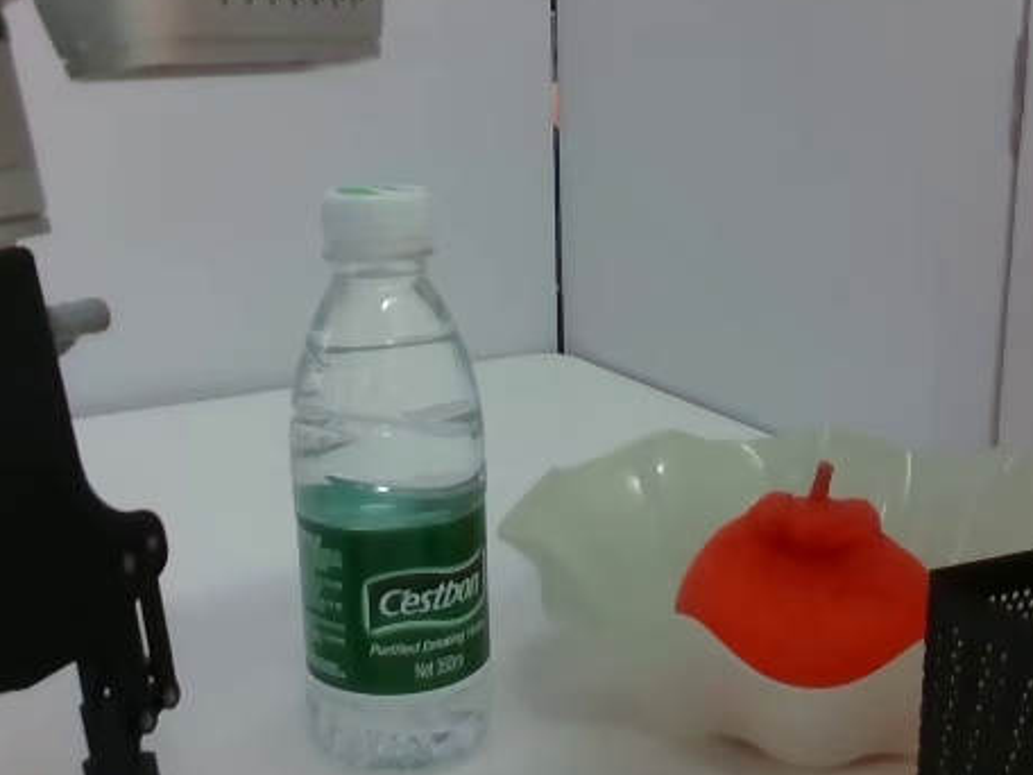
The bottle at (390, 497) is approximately 2.3 in in width.
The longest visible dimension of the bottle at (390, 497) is 7.0 in.
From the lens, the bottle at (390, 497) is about 15.8 in away.
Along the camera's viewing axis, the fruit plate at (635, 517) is 21.3 in out.
